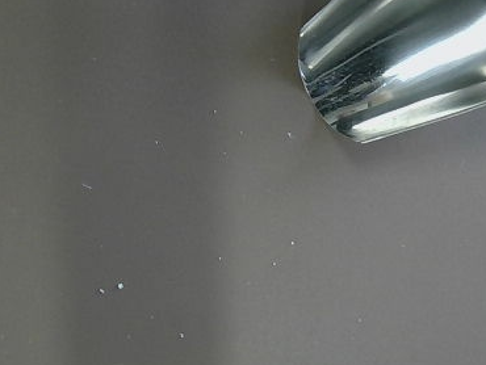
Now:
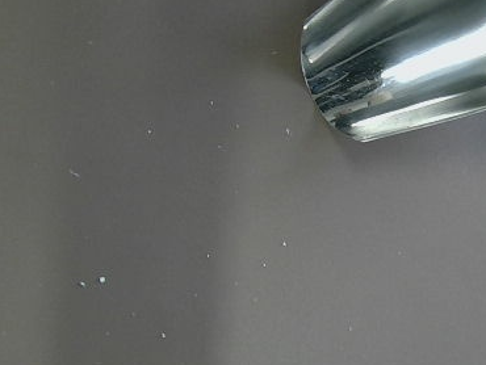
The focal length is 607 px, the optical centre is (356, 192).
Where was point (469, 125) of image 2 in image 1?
[465, 121]
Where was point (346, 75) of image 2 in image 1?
[343, 78]
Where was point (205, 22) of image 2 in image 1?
[205, 34]
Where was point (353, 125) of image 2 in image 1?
[354, 127]
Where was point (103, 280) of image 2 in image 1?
[121, 286]
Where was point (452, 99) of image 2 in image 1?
[447, 96]
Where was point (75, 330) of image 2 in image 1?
[97, 335]
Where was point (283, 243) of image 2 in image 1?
[291, 242]
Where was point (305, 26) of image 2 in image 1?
[301, 33]
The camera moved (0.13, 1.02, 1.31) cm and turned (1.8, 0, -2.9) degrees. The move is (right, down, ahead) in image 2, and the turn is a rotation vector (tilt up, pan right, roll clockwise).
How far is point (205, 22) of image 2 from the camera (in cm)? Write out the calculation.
Same point in image 1: (205, 34)
Lens distortion: small
With the camera's turn undone = (205, 34) rotated by (-1.8, 0, 2.9) degrees = (214, 47)
Disparity in y = 47 - 22 = 25 px
Pixels from centre = 47 - 192 = -145 px
Depth = (focal length * move down - pixels from centre * move ahead) / disparity = (607 * 1.02 - (-145) * 1.31) / 25 = (619.14 - (-189.95)) / 25 = 809.09 / 25 = 32.4 cm
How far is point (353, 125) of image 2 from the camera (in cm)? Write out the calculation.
Same point in image 1: (354, 127)
Lens distortion: small
With the camera's turn undone = (354, 127) rotated by (-1.8, 0, 2.9) degrees = (357, 146)
Disparity in y = 146 - 125 = 21 px
Pixels from centre = 146 - 192 = -46 px
Depth = (focal length * move down - pixels from centre * move ahead) / disparity = (607 * 1.02 - (-46) * 1.31) / 21 = (619.14 - (-60.26)) / 21 = 679.4 / 21 = 32.4 cm
